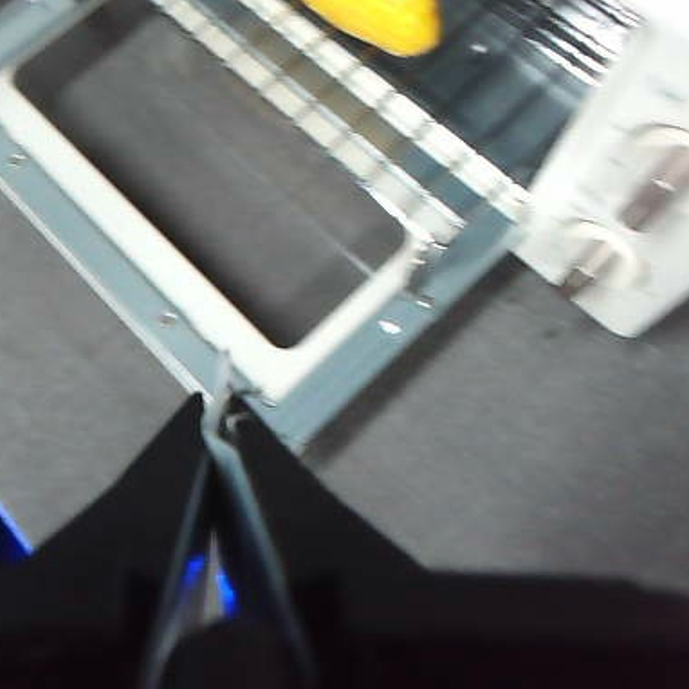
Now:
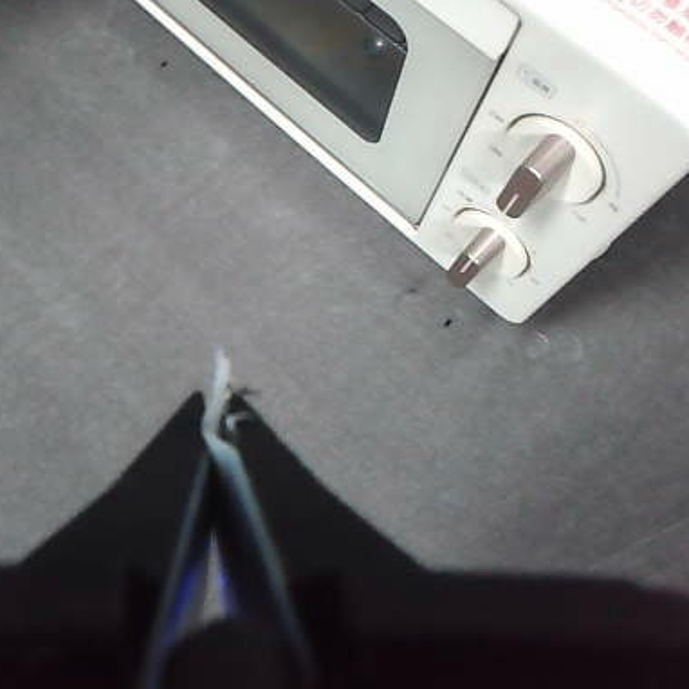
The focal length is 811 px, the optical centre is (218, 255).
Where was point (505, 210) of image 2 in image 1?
[623, 222]
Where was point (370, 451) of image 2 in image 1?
[471, 466]
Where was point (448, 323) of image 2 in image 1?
[551, 336]
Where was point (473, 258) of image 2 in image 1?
[582, 271]
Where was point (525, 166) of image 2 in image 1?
[648, 178]
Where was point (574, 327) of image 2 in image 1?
[688, 341]
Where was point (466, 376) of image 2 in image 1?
[570, 390]
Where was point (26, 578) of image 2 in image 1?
on the gripper
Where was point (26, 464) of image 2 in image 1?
hidden
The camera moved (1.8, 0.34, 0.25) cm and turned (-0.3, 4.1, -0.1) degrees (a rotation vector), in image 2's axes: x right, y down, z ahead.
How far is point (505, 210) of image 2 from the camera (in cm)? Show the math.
Match in image 1: (623, 222)
Lens distortion: small
Corrected for the turn = (623, 222) rotated by (0.3, -4.1, 0.1) degrees = (553, 220)
Disparity in x = 553 - 505 = 48 px
Pixels from centre = 553 - 218 = 335 px
Depth = (focal length * move right - pixels from centre * move ahead) / disparity = (811 * 1.8 - 335 * 0.25) / 48 = (1459.8 - 83.75) / 48 = 1376.05 / 48 = 28.7 cm
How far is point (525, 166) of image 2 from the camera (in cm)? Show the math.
Match in image 1: (648, 178)
Lens distortion: small
Corrected for the turn = (648, 178) rotated by (0.3, -4.1, 0.1) degrees = (577, 177)
Disparity in x = 577 - 525 = 52 px
Pixels from centre = 577 - 218 = 359 px
Depth = (focal length * move right - pixels from centre * move ahead) / disparity = (811 * 1.8 - 359 * 0.25) / 52 = (1459.8 - 89.75) / 52 = 1370.05 / 52 = 26.3 cm
